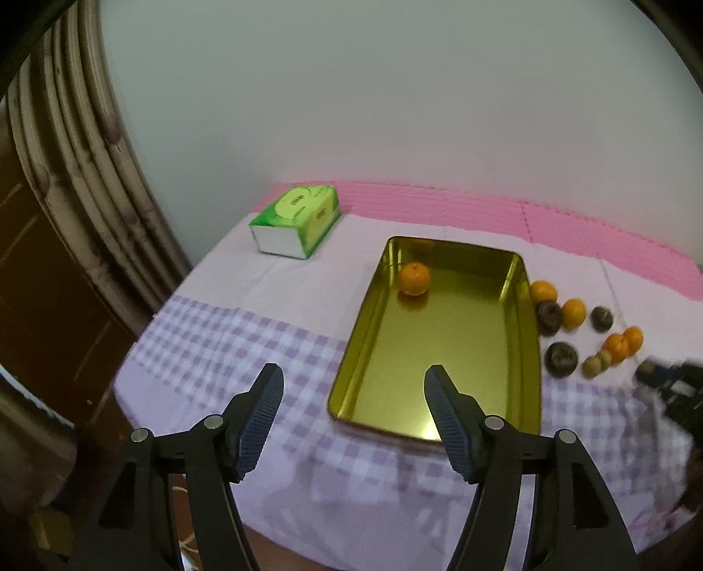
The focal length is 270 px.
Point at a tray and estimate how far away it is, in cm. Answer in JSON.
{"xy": [474, 326], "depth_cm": 29.9}
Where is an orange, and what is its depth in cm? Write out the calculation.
Position in the image: (413, 276)
Opposite edges: (397, 279), (430, 279)
Size in the image = 430 − 397 = 33 px
Physical size ≈ 4.1 cm
Depth = focal length × physical size ÷ size in the image = 270 × 4.1 ÷ 33 = 33.5 cm
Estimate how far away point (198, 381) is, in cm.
29.0
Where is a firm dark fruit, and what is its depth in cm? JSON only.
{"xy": [560, 357], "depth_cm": 22.2}
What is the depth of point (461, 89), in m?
0.349
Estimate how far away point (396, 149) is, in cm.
50.7
